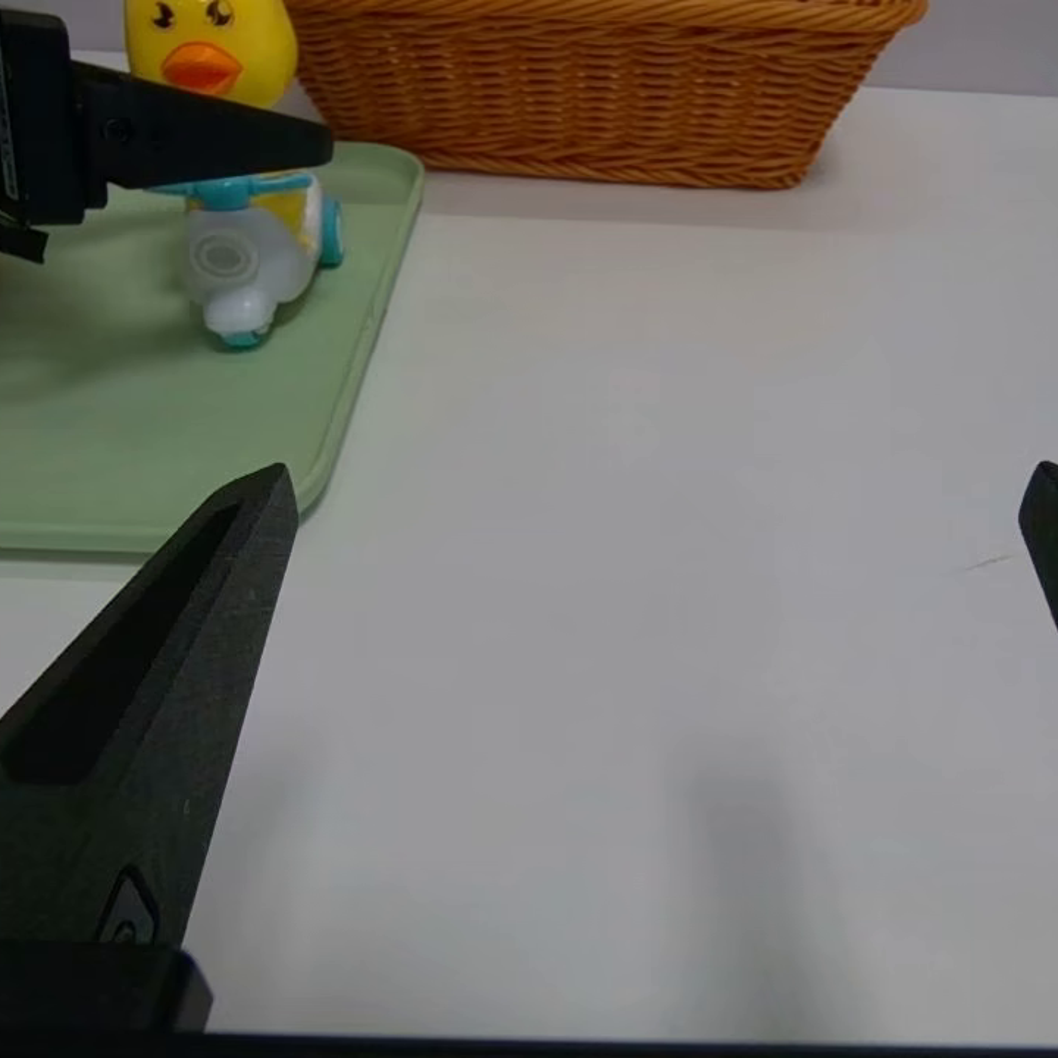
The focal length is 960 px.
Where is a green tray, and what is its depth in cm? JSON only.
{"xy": [27, 420], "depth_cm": 29.9}
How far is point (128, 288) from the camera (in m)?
0.360
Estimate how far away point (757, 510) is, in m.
0.283
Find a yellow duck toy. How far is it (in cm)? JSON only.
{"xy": [209, 46], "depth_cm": 28.1}
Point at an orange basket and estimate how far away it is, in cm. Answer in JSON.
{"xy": [686, 93], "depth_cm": 40.6}
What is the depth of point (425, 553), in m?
0.265
